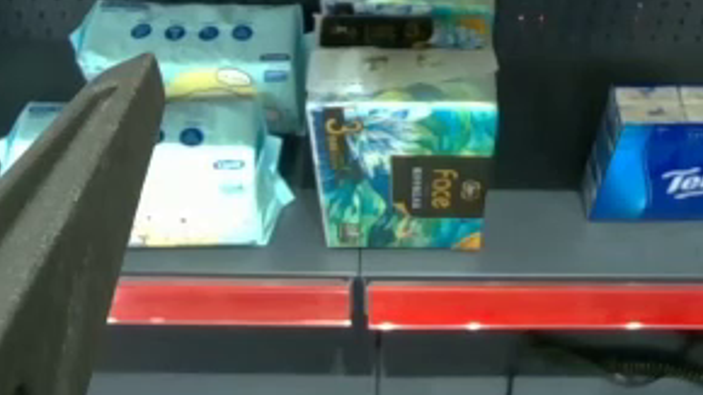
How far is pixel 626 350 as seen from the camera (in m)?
1.020

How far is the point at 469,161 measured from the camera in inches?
22.54

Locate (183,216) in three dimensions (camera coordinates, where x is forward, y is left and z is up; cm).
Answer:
(64.3, 13.0, -1.4)

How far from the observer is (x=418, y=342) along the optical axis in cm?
104.6

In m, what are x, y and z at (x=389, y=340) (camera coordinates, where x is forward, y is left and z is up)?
(1.050, -0.055, -0.183)

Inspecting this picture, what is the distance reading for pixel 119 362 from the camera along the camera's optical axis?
1072mm

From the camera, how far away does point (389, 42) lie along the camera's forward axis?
0.566m

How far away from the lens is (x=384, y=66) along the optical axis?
543mm

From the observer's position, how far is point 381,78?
536mm

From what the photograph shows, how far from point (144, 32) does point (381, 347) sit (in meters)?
0.530

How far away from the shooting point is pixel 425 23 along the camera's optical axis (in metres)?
0.576

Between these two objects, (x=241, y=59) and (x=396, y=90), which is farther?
(x=241, y=59)

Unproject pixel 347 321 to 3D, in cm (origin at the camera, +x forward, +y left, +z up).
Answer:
(67.7, -0.1, -10.2)

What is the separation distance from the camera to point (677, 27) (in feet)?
2.537

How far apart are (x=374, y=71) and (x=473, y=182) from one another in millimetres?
121

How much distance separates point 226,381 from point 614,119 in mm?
647

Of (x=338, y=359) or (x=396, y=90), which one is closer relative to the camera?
(x=396, y=90)

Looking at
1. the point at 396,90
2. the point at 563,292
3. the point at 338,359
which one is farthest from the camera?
the point at 338,359

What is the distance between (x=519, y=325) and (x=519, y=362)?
36.8 centimetres

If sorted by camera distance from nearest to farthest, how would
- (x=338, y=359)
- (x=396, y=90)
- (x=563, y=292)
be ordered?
(x=396, y=90) → (x=563, y=292) → (x=338, y=359)

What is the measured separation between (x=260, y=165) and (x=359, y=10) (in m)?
0.145

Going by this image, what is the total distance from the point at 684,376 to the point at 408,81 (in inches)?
26.23
